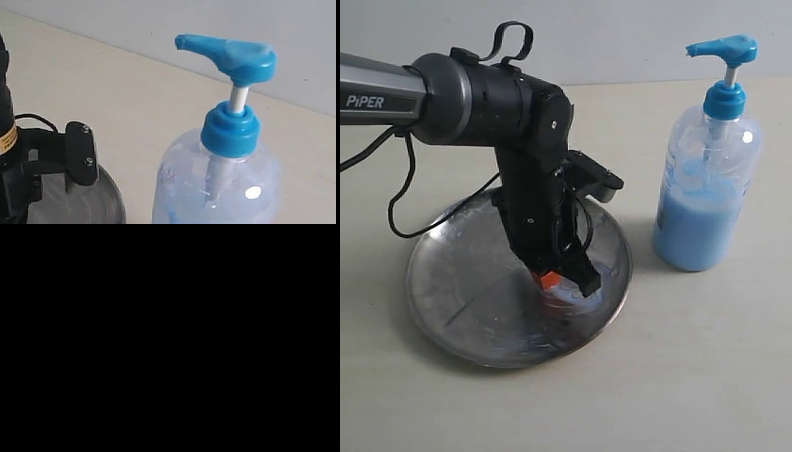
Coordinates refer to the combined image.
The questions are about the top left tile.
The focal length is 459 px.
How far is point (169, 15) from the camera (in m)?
0.709
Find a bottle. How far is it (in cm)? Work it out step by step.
Location: (217, 204)
Edges: (160, 163), (279, 179)
Span in the image = sqrt((279 - 160)^2 + (179 - 163)^2) = 120 px
True span ≈ 8.2 cm
Distance = focal length * true span / span in the image = 459 * 8.2 / 120 = 31.4 cm
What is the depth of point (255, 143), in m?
0.294
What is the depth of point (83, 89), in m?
0.689
